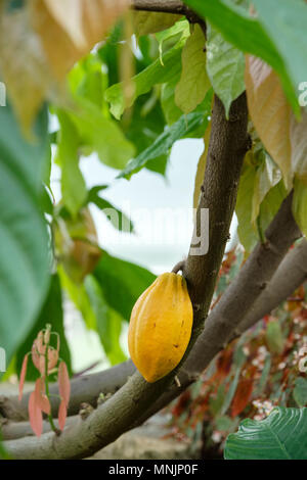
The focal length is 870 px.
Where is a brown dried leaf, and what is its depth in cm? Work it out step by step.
Pixel: (269, 112)
Opposite edges: (253, 56), (290, 185)
Size in the image = √((290 - 253)² + (185 - 56)²) = 134 px
True size ≈ 15.4 cm
Distance = focal length · true size / size in the image = 870 · 15.4 / 134 = 100.0 cm
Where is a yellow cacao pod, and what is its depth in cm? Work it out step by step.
Pixel: (161, 327)
Opposite edges: (148, 381), (172, 273)
Size in the image = √((172 - 148)² + (381 - 273)²) = 111 px
True size ≈ 15.2 cm
Distance = focal length · true size / size in the image = 870 · 15.2 / 111 = 119.1 cm
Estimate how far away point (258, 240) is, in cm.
154.6
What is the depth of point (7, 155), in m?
0.74
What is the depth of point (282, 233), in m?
1.55
